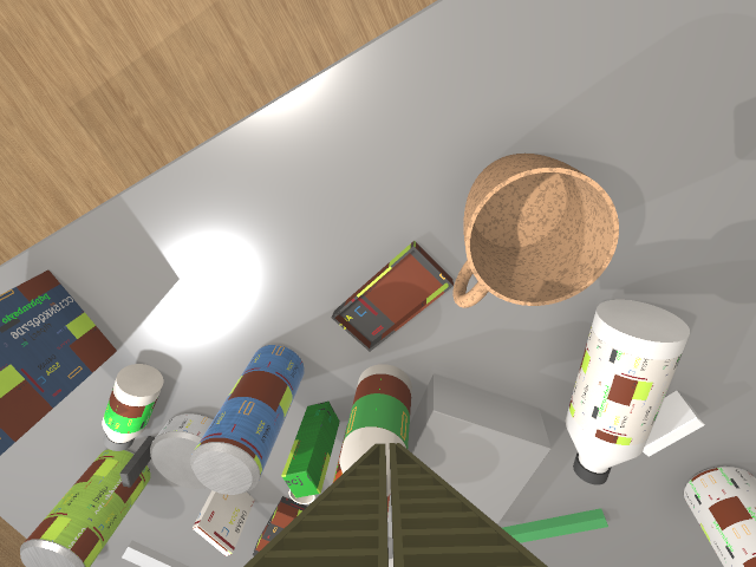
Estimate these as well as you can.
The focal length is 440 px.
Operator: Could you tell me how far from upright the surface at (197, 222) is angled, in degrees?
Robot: 90
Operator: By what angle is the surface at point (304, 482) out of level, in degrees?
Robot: 1
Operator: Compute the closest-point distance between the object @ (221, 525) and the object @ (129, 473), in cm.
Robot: 8
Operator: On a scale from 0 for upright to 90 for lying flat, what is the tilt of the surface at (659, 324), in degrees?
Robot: 0
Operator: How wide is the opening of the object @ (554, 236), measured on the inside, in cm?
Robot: 8
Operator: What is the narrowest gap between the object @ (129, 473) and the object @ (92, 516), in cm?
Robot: 2
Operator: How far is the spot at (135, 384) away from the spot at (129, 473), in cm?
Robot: 11
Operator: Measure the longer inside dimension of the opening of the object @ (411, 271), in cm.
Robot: 10
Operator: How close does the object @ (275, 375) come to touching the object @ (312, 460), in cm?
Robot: 3
